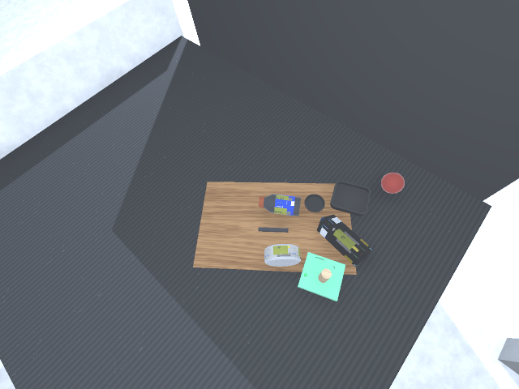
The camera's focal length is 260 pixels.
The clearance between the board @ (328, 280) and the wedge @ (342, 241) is 17 millimeters.
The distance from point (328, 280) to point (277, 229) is 174 millimeters.
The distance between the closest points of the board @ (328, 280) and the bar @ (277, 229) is 73 millimeters.
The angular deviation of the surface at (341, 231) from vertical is 38 deg.
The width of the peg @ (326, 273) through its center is 21 millimeters.
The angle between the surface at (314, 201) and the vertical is 88 deg.
